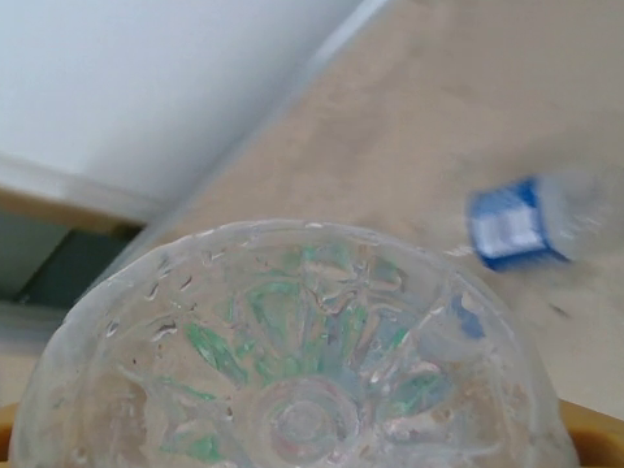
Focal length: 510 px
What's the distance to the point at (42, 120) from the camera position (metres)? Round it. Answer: 0.63 m
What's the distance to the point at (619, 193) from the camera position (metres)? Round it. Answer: 0.27 m
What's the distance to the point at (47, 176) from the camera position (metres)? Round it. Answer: 0.72 m
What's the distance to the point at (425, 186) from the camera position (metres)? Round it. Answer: 0.42 m
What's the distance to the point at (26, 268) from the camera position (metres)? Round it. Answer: 3.56 m
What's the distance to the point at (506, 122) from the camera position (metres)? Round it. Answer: 0.38 m
